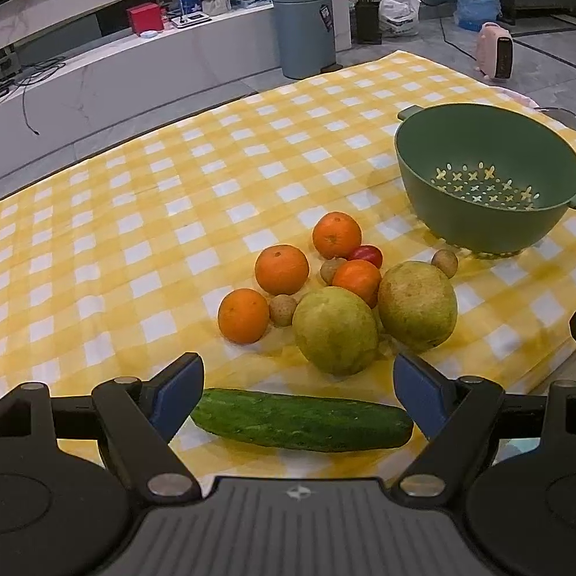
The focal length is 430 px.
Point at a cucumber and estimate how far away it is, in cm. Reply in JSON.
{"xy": [275, 420], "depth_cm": 26.7}
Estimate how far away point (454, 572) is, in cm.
4.2
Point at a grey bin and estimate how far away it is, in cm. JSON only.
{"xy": [303, 17], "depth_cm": 155.9}
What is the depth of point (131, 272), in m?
0.429
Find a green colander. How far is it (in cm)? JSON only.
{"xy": [489, 178], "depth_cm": 46.9}
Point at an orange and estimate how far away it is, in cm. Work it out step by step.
Position in the image: (281, 266)
Edge pixels: (254, 270), (309, 270)
Size in the image = 309 - 254 = 55 px
True size ≈ 4.7 cm
Depth = focal length × true size / size in the image = 430 × 4.7 / 55 = 36.7 cm
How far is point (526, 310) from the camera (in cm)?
34.4
